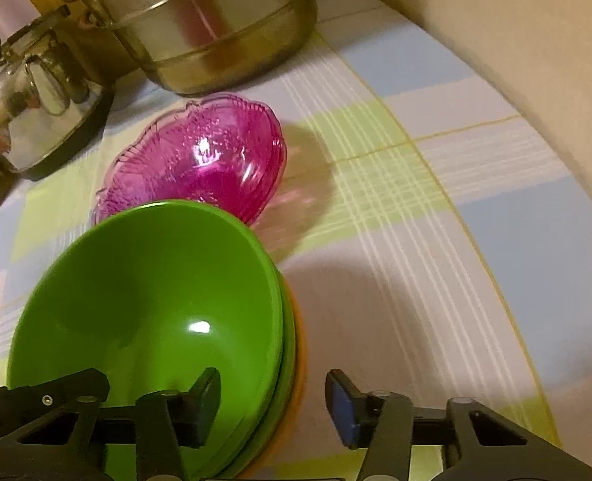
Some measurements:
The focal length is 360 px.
The estimated depth of the spot at (375, 252) from the camera is 26.2 cm.
The camera depth at the spot at (497, 427) is 7.1 cm.
Seen from the camera, the spot at (5, 206) lies further off than the spot at (515, 337) by about 30.8 cm.
The z-distance from the camera to the spot at (431, 290) is 23.5 cm.
Measured from the camera, the spot at (494, 126) is 29.3 cm away.
The picture puts the spot at (347, 185) at a depth of 30.1 cm.
